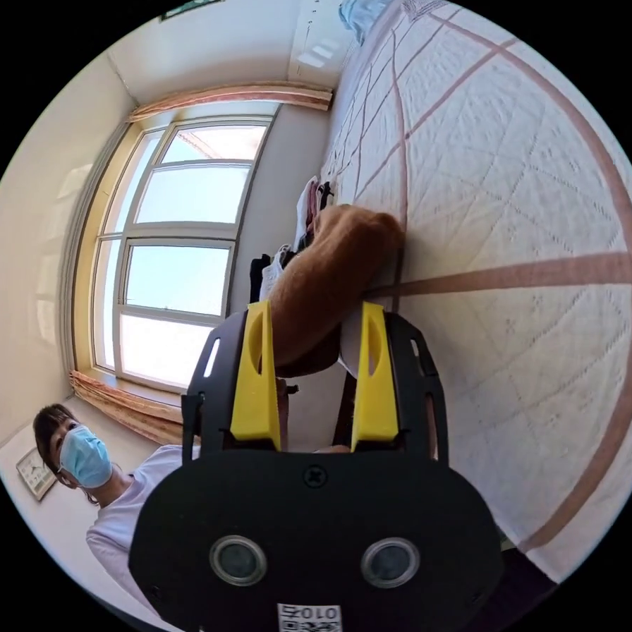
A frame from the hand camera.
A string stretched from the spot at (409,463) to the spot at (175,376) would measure 1.961 m.
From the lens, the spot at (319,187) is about 0.594 m away.
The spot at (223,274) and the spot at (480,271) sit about 1.635 m from each other.
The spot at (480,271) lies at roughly 0.072 m from the camera.
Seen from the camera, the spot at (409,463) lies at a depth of 0.043 m.
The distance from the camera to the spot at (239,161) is 1.335 m.
